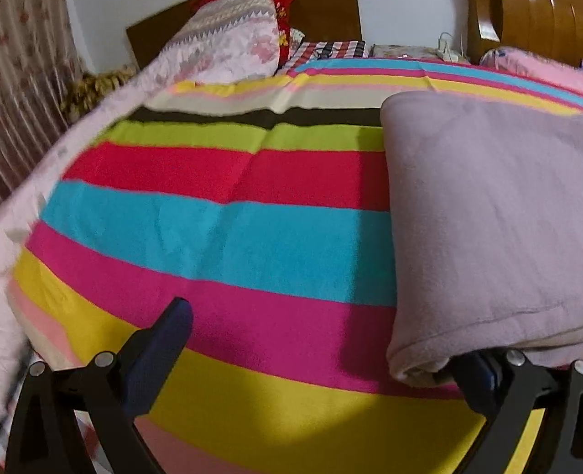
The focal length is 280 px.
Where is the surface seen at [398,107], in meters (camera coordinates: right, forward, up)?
(0.075, 0.172, 0.091)

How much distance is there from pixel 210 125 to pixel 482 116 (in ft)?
0.85

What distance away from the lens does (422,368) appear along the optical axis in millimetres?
77

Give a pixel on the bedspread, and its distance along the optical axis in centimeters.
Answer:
[220, 218], 18.5 centimeters

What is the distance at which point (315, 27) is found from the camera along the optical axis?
3.892 ft

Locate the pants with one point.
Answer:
(516, 218)

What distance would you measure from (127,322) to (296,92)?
1.034 ft

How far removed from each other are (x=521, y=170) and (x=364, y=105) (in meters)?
0.20

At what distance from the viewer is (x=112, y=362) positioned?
0.218ft

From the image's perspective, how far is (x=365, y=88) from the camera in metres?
0.31

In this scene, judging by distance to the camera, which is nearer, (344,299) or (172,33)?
(344,299)

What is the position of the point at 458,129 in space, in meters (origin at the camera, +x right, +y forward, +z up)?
(0.096, 0.133, 0.061)

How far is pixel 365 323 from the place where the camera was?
12.2 centimetres

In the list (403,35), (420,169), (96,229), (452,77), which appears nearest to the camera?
(420,169)

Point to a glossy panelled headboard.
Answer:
[553,12]

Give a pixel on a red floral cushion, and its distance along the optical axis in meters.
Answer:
(283, 3), 0.991 meters

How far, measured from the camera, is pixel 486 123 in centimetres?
13.5

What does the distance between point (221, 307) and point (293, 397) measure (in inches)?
2.33

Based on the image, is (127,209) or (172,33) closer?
(127,209)

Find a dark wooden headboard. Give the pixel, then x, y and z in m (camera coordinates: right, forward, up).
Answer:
[329, 3], at (0.175, 1.067, 1.191)

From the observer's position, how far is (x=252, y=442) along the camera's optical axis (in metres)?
0.09

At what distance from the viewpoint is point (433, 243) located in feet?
0.31

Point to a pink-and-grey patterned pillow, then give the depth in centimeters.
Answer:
(238, 30), 88.8 centimeters
